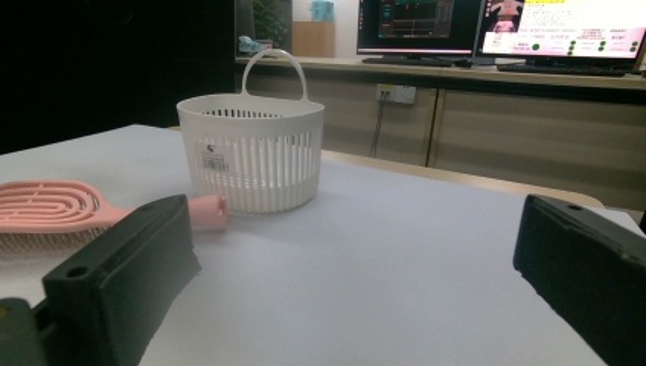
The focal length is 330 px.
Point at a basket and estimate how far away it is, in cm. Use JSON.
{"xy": [252, 134], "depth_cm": 30.0}
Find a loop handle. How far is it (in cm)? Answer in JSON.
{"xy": [276, 52], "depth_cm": 37.3}
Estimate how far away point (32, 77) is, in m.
0.881
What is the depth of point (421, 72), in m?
1.397
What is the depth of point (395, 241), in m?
0.297
